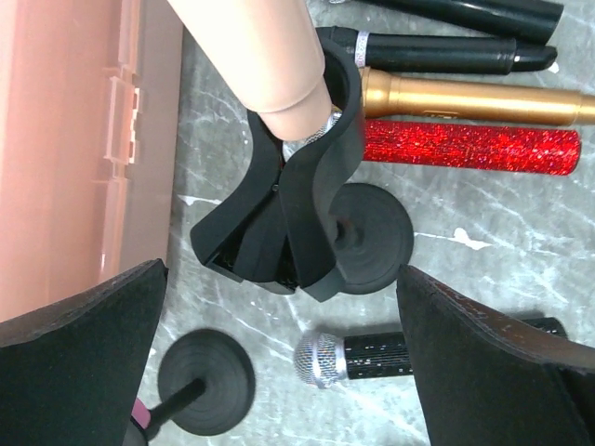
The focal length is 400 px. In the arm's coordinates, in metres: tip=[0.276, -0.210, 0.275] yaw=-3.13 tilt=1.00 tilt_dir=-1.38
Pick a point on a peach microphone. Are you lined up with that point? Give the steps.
Peach microphone: pixel (255, 34)
Where the gripper would land if lowered vertically: (280, 272)
Error right in the image ≈ 0.009 m (measured in the arm's xy plane; from this camera angle, the point appears left of the landing spot)
Error up in the image ≈ 0.061 m
Image right, in the arm's axes = (cos(yaw), sin(yaw)) = (cos(-3.13), sin(-3.13)) = (-1.000, -0.012)
Image up, in the arm's axes = (-sin(yaw), cos(yaw)) = (0.012, -1.000)
Move = error right × image right + error up × image up = 0.009 × (-1.000, -0.012) + 0.061 × (0.012, -1.000) = (-0.008, -0.061) m
Target = tip + move = (0.276, -0.210) + (-0.008, -0.061) = (0.268, -0.271) m
Distance to move = √((-0.008)² + (-0.061)²) = 0.062 m
Lined up (within 0.02 m)? 0.062 ≥ 0.02, so no
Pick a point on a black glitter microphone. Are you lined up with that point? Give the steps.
Black glitter microphone: pixel (334, 358)
Where the gripper would land if lowered vertically: (280, 272)
Error right in the image ≈ -0.019 m (measured in the arm's xy plane; from this camera angle, the point appears right of the landing spot)
Error up in the image ≈ -0.083 m
Image right, in the arm's axes = (cos(yaw), sin(yaw)) = (cos(-3.13), sin(-3.13)) = (-1.000, -0.012)
Image up, in the arm's axes = (-sin(yaw), cos(yaw)) = (0.012, -1.000)
Move = error right × image right + error up × image up = -0.019 × (-1.000, -0.012) + (-0.083) × (0.012, -1.000) = (0.018, 0.083) m
Target = tip + move = (0.276, -0.210) + (0.018, 0.083) = (0.294, -0.127) m
Distance to move = √(0.018² + 0.083²) = 0.085 m
Lined up (within 0.02 m)? 0.085 ≥ 0.02, so no
